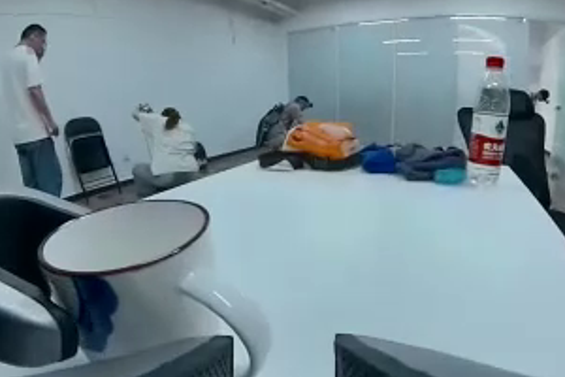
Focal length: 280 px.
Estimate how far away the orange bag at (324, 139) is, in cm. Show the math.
Real size ≈ 15.7 cm
Endpoints: (288, 136), (359, 143)
Size in the image = √((359 - 288)² + (143 - 136)²) = 71 px
Depth = focal length × real size / size in the image = 280 × 15.7 / 71 = 61.9 cm
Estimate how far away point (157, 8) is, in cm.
331.8
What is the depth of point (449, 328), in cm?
17.6
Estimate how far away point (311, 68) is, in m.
5.21
